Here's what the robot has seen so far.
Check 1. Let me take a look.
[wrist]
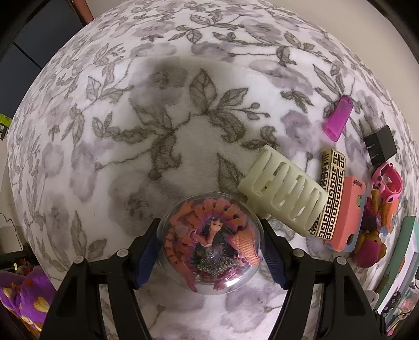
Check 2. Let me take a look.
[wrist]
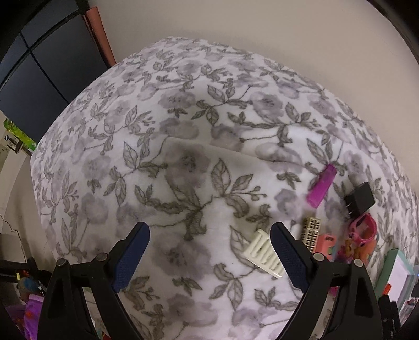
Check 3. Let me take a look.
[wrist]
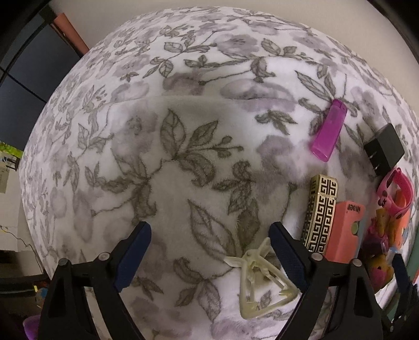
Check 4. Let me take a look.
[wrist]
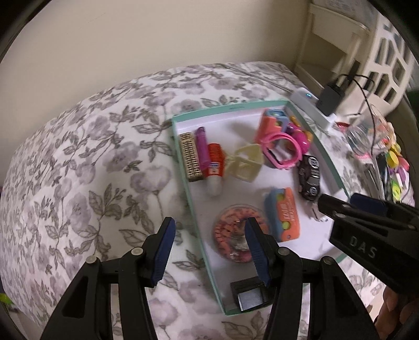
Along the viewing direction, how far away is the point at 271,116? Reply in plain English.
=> Looks like 7.4 in.
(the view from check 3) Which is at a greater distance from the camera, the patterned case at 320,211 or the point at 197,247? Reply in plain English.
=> The more distant is the point at 197,247.
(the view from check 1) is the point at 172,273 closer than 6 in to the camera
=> yes
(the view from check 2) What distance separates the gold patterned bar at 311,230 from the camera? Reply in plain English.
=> It's about 6.6 in away.
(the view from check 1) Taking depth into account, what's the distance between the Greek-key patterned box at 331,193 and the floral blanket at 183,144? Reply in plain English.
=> I'd say 5.2 in.
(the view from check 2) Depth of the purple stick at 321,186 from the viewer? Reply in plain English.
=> About 7.6 in from the camera.
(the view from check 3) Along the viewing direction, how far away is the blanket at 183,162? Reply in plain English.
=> Approximately 5.4 in.
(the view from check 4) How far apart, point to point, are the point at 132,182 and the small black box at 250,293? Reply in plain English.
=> Best guess: 8.7 in.
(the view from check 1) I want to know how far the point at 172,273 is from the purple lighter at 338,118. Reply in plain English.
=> ~8.2 in
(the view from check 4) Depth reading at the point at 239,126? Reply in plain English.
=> It's roughly 10.7 in from the lens.
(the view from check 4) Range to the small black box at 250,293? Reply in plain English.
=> Estimated at 5.0 in.
